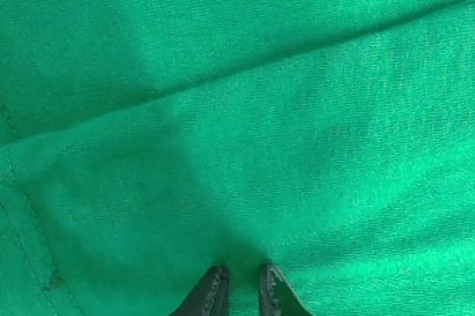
Question: Measure the gap from the fingertips to the green t-shirt @ (340,130). I need it in mm. Answer in a sentence.
Answer: Distance is 50 millimetres.

